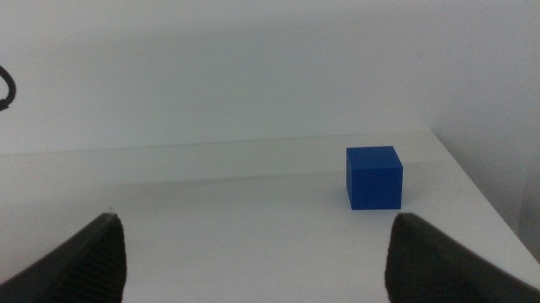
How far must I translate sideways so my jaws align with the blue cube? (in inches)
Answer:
5 in to the right
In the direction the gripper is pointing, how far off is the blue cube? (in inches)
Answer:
12 in
